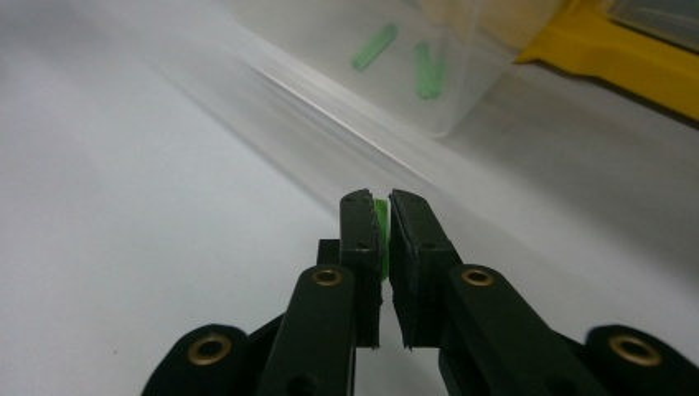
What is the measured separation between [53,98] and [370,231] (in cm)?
20.3

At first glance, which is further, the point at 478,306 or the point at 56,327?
the point at 56,327

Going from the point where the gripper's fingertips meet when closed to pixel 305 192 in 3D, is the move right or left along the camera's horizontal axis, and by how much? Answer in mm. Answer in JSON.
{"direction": "left", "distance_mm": 26}

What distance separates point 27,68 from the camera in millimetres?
203

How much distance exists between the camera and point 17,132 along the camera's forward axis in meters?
0.180

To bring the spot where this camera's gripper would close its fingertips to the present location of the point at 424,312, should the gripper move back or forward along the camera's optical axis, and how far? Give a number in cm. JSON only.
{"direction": "back", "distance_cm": 3.6}

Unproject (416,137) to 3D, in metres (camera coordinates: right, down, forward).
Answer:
(0.028, -0.025, 0.152)

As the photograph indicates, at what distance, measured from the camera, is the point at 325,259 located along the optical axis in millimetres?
87

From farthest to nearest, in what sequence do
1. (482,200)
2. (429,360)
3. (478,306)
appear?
(482,200)
(429,360)
(478,306)

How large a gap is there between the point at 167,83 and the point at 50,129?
62 mm

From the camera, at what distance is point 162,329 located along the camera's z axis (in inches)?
4.97

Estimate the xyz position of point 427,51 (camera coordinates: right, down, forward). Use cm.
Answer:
(3.8, -7.1, 17.4)

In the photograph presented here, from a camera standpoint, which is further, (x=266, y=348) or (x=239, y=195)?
(x=239, y=195)

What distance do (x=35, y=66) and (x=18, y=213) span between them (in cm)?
10.0

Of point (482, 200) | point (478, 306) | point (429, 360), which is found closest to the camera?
point (478, 306)

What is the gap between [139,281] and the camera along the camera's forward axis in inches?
5.33

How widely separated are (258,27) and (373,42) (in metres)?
0.067

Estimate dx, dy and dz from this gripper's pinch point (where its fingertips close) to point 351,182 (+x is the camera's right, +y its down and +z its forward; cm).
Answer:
(-0.8, -1.3, 3.3)

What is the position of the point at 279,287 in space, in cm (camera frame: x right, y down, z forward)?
(-2.5, 3.2, 12.8)

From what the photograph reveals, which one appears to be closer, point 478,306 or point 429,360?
point 478,306

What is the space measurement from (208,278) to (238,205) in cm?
3.1

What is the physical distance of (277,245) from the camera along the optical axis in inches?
5.36

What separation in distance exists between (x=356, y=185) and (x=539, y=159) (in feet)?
0.239

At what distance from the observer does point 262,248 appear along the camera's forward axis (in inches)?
5.36

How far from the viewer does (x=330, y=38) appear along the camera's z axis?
0.186 meters

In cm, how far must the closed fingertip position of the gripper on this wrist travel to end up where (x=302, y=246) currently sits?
3.6

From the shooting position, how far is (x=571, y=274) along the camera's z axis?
4.69 inches
